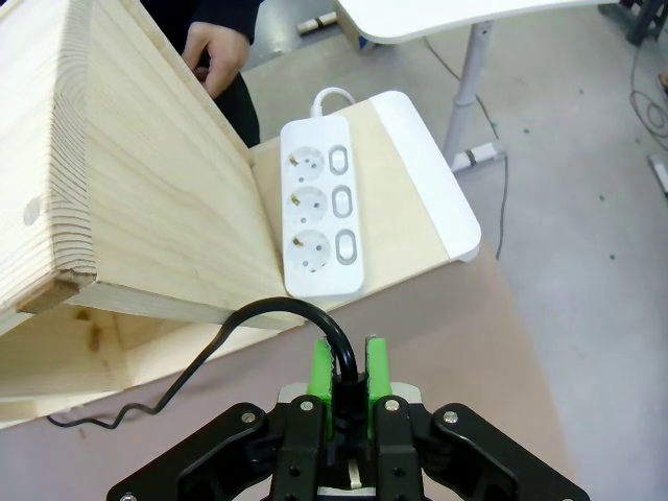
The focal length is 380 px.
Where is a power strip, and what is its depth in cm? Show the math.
Location: (324, 256)
Opposite edges: (283, 209), (358, 205)
Apparent size = √((358 − 283)² + (209 − 205)²) = 75 px
Actual size ≈ 7.0 cm
Depth = focal length × actual size / apparent size = 380 × 7.0 / 75 = 35.5 cm
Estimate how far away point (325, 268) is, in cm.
32.2
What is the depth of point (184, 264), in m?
0.15
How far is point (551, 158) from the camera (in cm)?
134.5
